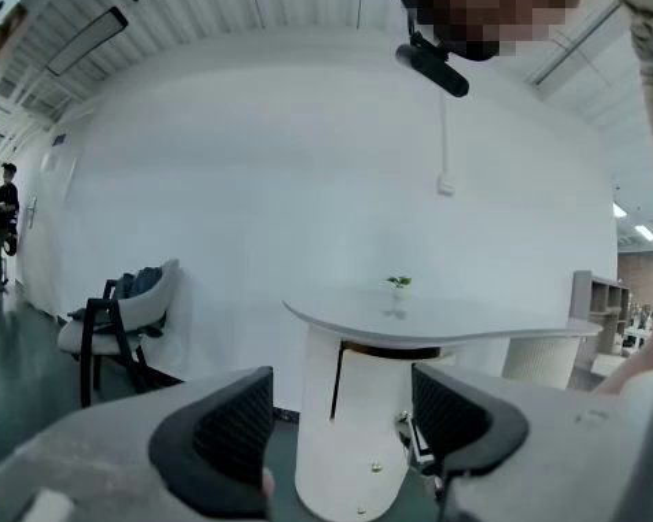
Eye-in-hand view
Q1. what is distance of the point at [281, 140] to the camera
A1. 95.6 cm.

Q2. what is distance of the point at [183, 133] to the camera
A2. 99.4 cm.

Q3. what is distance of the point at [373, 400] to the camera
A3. 32.8 cm.

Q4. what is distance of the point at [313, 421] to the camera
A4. 47.7 cm.

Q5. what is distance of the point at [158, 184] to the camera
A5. 99.0 cm.

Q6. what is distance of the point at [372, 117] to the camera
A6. 93.4 cm.

